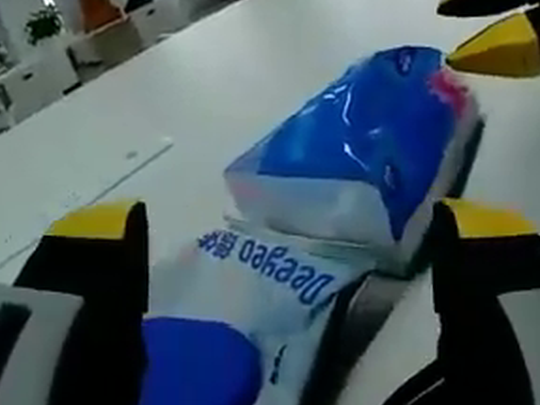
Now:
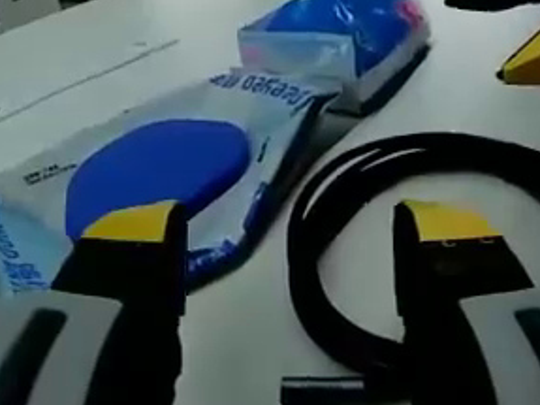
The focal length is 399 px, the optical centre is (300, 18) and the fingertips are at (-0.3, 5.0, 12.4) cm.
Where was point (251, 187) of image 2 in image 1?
out of view
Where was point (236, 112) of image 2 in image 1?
[234, 302]
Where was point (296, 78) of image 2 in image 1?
[309, 245]
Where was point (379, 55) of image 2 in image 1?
[420, 188]
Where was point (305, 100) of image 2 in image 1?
[325, 297]
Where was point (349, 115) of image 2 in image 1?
[391, 278]
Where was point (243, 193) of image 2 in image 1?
out of view
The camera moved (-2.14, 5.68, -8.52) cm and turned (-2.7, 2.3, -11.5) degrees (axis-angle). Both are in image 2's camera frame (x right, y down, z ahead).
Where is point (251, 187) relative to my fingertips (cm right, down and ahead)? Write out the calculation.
Match in image 1: out of view, so can't triangulate
Depth ≈ 17.5 cm
Right of the camera ≈ -2.3 cm
Down from the camera ≈ 7.9 cm
From the fingertips = (right, down, depth) − fingertips = (-2.3, 7.9, 17.5) − (-0.3, 5.0, 12.4) = (-2.0, 2.9, 5.1) cm
Between the fingers? no
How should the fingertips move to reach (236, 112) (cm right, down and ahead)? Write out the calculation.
Match in image 1: (234, 302)
Lens distortion: too large to triangulate
Depth ≈ 24.0 cm
Right of the camera ≈ -4.0 cm
Down from the camera ≈ 5.8 cm
From the fingertips = (right, down, depth) − fingertips = (-4.0, 5.8, 24.0) − (-0.3, 5.0, 12.4) = (-3.7, 0.8, 11.6) cm
Between the fingers? no
